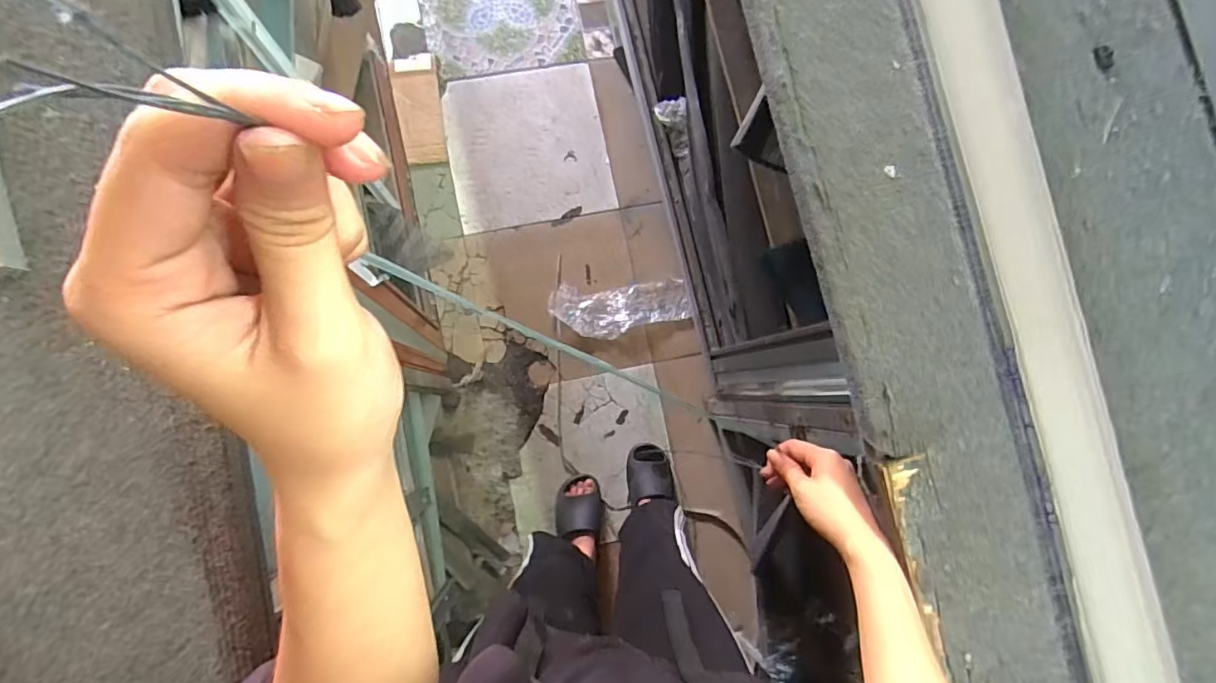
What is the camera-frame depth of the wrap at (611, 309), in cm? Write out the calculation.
Edges: (549, 313), (691, 306)
Real size across the line of sight ≈ 36.1 cm
Apparent size = √((691 - 549)² + (313 - 306)²) = 142 px
Focal length ≈ 550 px
Distance = focal length × real size / apparent size = 550 × 36.1 / 142 = 139.8 cm
